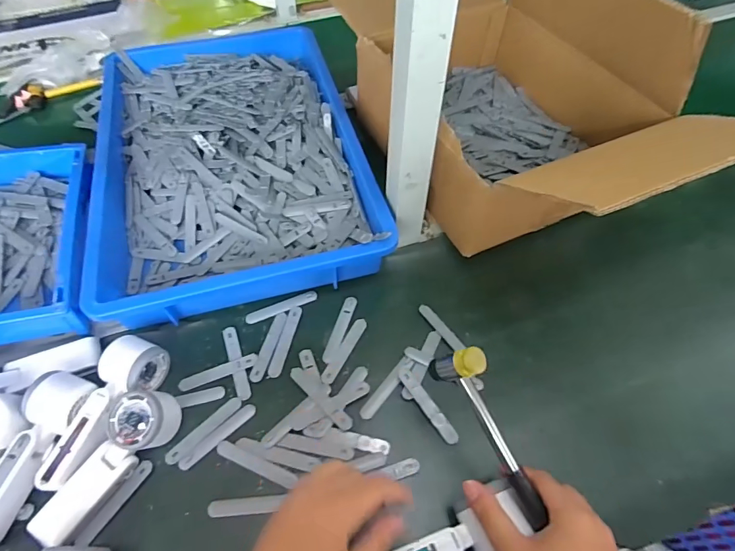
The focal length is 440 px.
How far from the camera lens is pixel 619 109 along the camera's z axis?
618mm

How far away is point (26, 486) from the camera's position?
0.427 metres

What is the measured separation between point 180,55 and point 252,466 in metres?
0.746

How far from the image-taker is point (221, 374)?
51.6 centimetres

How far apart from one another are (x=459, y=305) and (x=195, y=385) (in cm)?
34.5

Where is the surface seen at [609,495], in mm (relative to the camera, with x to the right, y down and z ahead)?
(253, 231, 476)

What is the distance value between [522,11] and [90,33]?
2.930 ft

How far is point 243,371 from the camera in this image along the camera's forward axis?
51.8 centimetres

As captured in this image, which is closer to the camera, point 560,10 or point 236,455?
point 236,455

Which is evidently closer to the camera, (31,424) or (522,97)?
(31,424)

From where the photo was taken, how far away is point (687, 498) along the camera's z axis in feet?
1.546

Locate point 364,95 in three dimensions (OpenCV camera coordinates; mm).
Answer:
(-7, -290, 706)

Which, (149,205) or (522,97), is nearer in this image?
(149,205)

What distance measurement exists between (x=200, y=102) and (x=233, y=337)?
42.9cm

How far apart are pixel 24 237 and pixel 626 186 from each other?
2.357 ft

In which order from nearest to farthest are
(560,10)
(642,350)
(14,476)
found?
(14,476), (642,350), (560,10)

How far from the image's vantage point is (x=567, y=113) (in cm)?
71.2

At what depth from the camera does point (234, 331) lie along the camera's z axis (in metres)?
0.547

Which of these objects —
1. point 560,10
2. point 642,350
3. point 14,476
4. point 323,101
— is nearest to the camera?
point 14,476

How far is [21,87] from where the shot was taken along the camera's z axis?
0.805 metres

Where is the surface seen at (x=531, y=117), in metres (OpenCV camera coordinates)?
(0.263, -0.255, 0.725)

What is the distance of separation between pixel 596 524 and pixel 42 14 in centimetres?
150.7

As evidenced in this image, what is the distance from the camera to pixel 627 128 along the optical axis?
0.621 metres
